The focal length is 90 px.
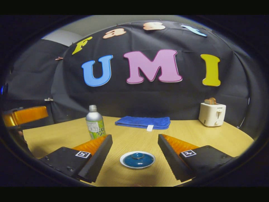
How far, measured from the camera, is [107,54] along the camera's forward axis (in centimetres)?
56.3

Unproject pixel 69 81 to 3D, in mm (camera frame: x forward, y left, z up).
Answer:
(726, 679, 234)

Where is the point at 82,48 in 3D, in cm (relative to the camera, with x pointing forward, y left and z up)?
(55.7, 46.5, 54.2)

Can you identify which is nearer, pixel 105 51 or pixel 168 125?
pixel 168 125

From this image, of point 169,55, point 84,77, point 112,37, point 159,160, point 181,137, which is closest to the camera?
point 159,160

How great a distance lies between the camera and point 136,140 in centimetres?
35.4

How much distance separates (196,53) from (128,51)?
44.9 cm

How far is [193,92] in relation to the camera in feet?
1.598

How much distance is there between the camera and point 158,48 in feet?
1.491

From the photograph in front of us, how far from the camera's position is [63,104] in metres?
0.709

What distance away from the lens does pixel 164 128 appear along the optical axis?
465 millimetres

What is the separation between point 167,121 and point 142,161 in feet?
1.426

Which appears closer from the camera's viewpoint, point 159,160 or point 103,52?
point 159,160

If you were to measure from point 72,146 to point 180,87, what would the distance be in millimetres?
678

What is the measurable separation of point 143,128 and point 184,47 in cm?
64.1

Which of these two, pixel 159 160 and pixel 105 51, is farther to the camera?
pixel 105 51

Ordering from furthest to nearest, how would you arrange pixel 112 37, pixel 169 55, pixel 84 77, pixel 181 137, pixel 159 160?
1. pixel 84 77
2. pixel 112 37
3. pixel 169 55
4. pixel 181 137
5. pixel 159 160

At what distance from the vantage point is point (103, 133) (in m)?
0.284

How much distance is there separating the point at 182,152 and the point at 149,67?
0.541 m

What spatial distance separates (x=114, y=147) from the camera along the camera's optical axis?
0.963ft

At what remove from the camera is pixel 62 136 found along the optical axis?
1.039 feet

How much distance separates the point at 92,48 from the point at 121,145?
829mm

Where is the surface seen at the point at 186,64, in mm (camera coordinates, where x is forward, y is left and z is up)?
(436, -324, 261)
